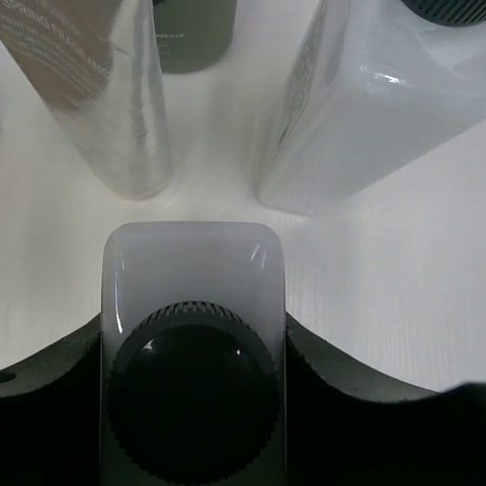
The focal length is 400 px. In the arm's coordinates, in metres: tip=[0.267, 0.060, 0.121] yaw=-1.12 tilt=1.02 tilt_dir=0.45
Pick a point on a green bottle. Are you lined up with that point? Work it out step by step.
Green bottle: at (192, 27)
Going straight down, the gripper lands at: (195, 300)
Error right in the image ≈ -0.004 m
Error up in the image ≈ 0.153 m
Image right, in the arm's axes = (cos(yaw), sin(yaw)) = (cos(-1.12), sin(-1.12)) = (0.436, -0.900)
Image up, in the arm's axes = (-sin(yaw), cos(yaw)) = (0.900, 0.436)
Move = error right × image right + error up × image up = -0.004 × (0.436, -0.900) + 0.153 × (0.900, 0.436) = (0.136, 0.070) m
Goal = tip + move = (0.267, 0.060) + (0.136, 0.070) = (0.403, 0.130) m
Length of the move = √(0.136² + 0.070²) = 0.153 m
Lined up (within 0.02 m)? 0.153 ≥ 0.02, so no
